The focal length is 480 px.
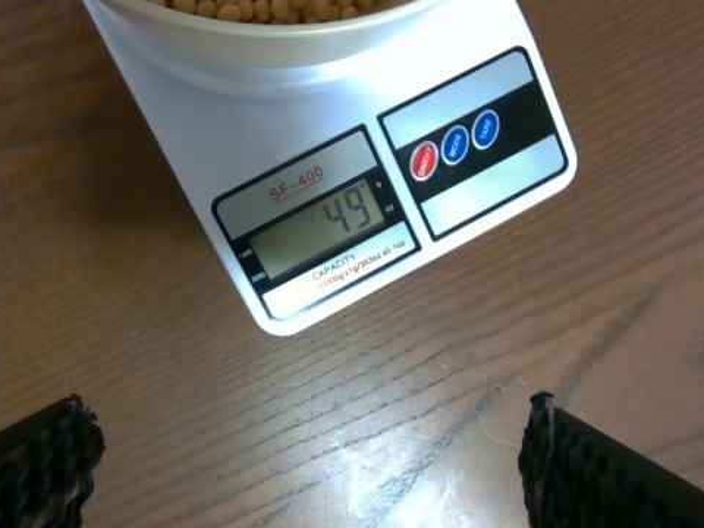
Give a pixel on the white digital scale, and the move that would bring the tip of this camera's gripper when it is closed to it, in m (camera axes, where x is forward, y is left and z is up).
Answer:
[326,192], offset (0.091, 0.002, 0.062)

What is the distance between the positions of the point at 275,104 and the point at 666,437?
0.785 ft

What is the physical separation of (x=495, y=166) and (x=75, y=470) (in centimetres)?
17.4

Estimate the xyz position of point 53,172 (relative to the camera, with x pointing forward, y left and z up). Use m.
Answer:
(0.184, 0.122, 0.037)

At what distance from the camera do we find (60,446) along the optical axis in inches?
3.31

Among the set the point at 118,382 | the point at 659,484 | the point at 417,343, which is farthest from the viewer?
the point at 417,343

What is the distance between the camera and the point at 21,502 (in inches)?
2.95

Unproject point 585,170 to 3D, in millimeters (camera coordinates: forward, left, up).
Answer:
(230, -108, 43)

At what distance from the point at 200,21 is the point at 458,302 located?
0.528ft

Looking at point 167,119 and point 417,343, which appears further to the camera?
point 417,343

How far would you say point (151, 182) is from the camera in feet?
0.629

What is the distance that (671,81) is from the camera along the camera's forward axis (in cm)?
23.9

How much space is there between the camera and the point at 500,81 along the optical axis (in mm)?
193

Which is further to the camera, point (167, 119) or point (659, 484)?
point (167, 119)

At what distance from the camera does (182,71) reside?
16.6cm

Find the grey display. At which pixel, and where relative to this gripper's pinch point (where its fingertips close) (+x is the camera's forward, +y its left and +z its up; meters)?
(319, 236), offset (0.093, 0.005, 0.045)

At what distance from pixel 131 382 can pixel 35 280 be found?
0.057 meters

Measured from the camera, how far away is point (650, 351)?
23.8cm

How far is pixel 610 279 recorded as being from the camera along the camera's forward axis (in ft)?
0.767
